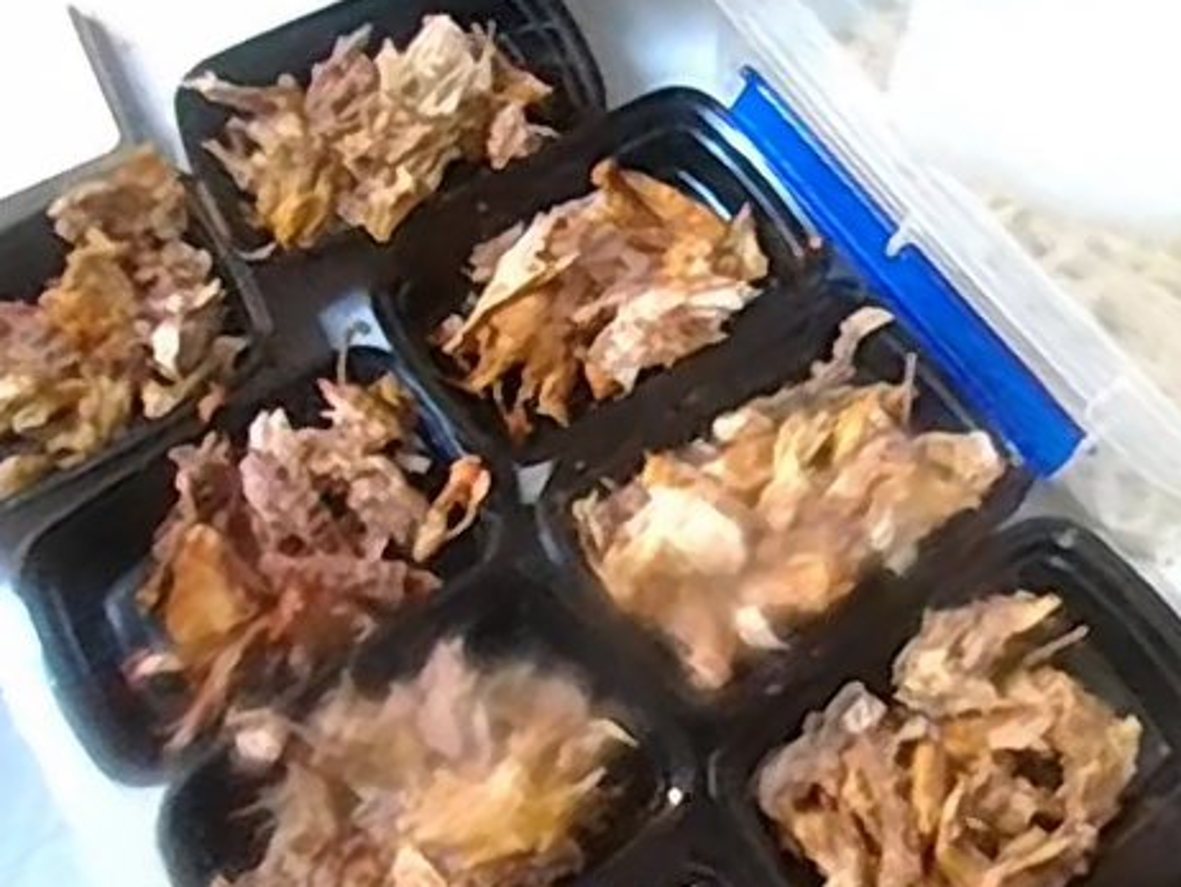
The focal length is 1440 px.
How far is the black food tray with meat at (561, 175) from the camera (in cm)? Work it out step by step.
Edge pixels: (422, 395), (759, 160)
Physical size ≈ 20.2 cm
Size in the image = √((759 - 422)² + (395 - 160)²) = 411 px
Distance = focal length · physical size / size in the image = 1440 · 20.2 / 411 = 70.8 cm
